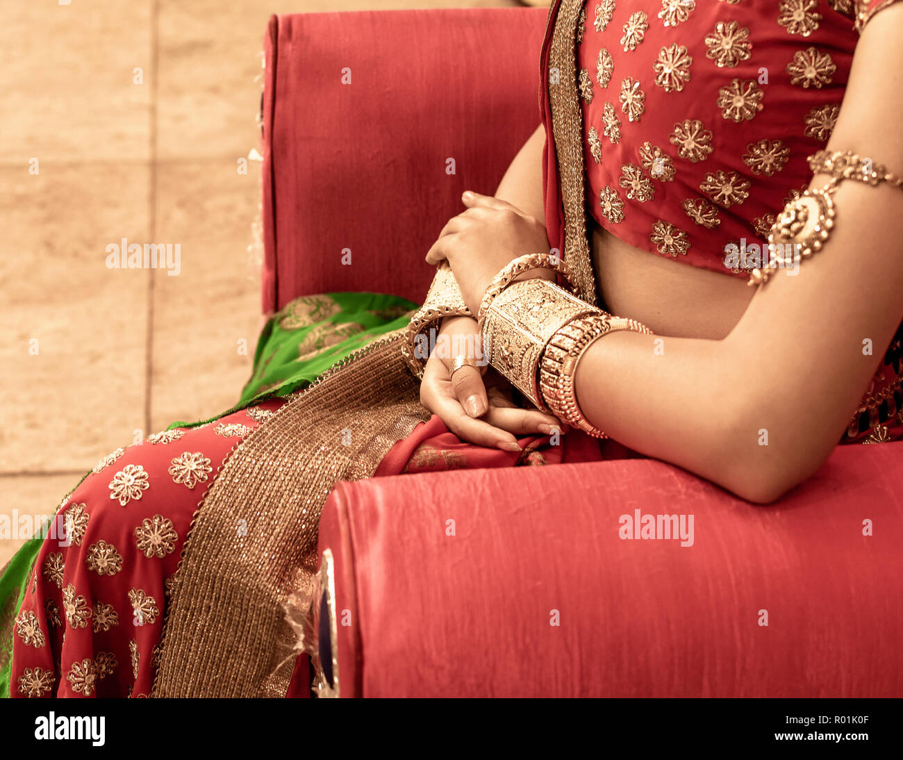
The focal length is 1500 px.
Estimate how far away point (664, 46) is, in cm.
85.9
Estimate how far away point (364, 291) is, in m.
1.207
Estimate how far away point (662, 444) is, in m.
0.821
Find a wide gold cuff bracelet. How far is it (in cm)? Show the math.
Location: (527, 329)
Endpoints: (506, 378), (549, 281)
Apparent size = √((549 − 506)² + (378 − 281)²) = 106 px
True size ≈ 6.3 cm
Depth = focal length × true size / apparent size = 1500 × 6.3 / 106 = 89.2 cm
